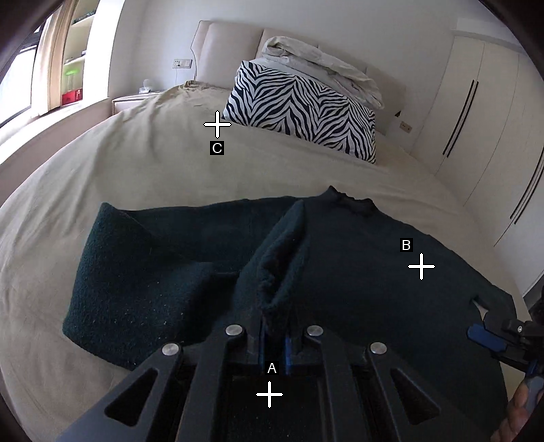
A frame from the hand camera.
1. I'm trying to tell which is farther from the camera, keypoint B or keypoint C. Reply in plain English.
My answer is keypoint C.
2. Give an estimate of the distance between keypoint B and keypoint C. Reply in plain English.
I get 63.2 cm.
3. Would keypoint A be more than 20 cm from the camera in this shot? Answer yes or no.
No
